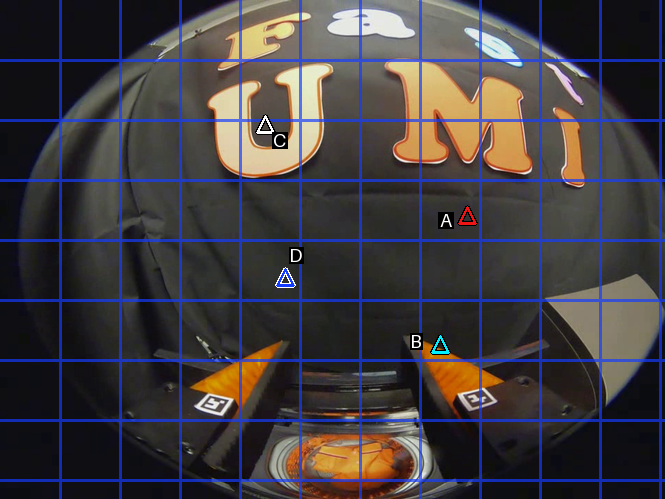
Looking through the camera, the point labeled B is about 64.8 centimeters away.
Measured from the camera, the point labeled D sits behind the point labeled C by 18.5 centimeters.
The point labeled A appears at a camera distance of 46.2 centimeters.
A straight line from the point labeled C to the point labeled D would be 47.2 centimeters long.
